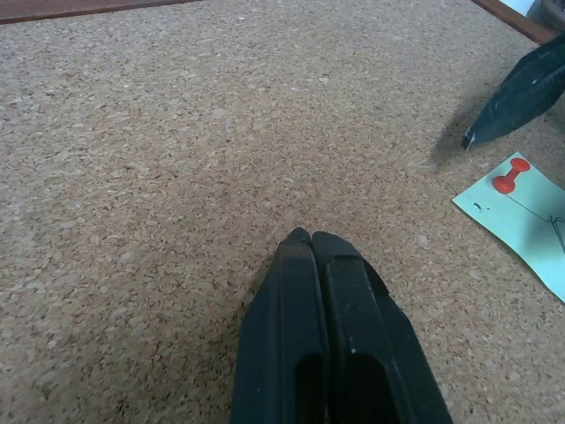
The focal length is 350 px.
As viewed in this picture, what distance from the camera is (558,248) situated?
0.397ft

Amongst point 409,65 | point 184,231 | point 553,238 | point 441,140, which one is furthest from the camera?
point 409,65

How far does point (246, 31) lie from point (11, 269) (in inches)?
5.52

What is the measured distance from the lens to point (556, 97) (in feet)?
0.40

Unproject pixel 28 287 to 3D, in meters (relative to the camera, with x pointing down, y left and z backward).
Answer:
(0.019, 0.065, -0.088)

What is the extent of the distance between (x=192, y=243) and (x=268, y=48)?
10.8 cm

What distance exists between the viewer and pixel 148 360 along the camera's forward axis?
83mm

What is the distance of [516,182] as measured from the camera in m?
0.14

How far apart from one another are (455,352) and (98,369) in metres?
0.09

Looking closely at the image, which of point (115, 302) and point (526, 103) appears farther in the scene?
point (526, 103)

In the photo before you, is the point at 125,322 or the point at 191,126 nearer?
the point at 125,322

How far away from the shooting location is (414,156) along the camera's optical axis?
0.446 ft

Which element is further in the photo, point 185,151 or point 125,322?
point 185,151

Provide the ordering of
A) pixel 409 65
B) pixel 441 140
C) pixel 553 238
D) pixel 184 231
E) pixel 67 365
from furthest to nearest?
pixel 409 65 → pixel 441 140 → pixel 553 238 → pixel 184 231 → pixel 67 365

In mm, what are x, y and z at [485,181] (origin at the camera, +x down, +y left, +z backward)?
(-13, -80, -135)

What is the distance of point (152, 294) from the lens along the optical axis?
0.09 meters

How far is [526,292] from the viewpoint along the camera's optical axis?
0.11 meters

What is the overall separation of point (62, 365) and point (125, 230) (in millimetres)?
37

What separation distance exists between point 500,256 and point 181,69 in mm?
140

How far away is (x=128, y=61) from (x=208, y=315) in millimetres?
112

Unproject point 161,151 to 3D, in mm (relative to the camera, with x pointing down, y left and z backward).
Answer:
(-21, 41, -118)

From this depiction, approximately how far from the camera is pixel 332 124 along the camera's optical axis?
139 millimetres

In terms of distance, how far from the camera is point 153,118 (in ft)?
0.41
